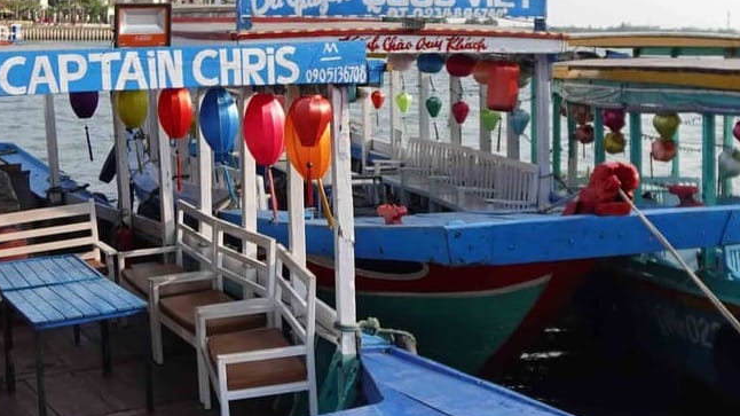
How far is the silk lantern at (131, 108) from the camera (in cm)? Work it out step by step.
Edge pixels: (131, 90), (131, 130)
True span ≈ 28.6 cm
Span in the image = 130 − 90 = 40 px
Focal length ≈ 1070 px
Depth = focal length × true span / span in the image = 1070 × 28.6 / 40 = 765.0 cm
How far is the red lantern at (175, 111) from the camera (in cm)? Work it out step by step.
Edge pixels: (175, 88), (175, 139)
True span ≈ 36.4 cm
Span in the image = 139 − 88 = 51 px
Depth = focal length × true span / span in the image = 1070 × 36.4 / 51 = 763.7 cm
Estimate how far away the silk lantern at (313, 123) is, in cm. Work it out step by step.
Edge pixels: (310, 94), (310, 147)
True span ≈ 29.3 cm
Span in the image = 147 − 94 = 53 px
Depth = focal length × true span / span in the image = 1070 × 29.3 / 53 = 591.5 cm
